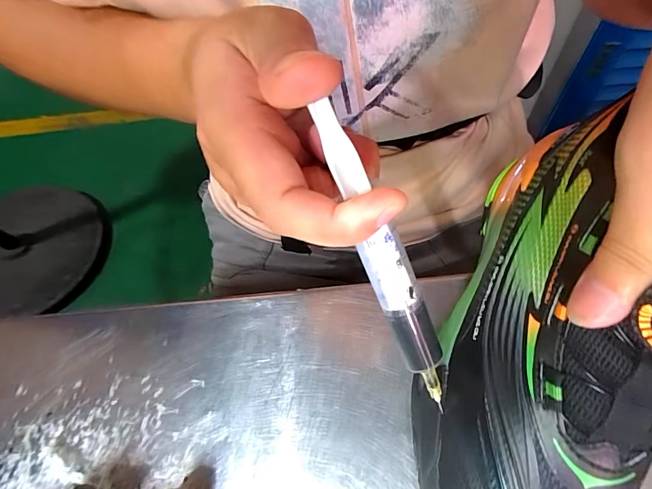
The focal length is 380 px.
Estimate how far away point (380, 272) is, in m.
0.138
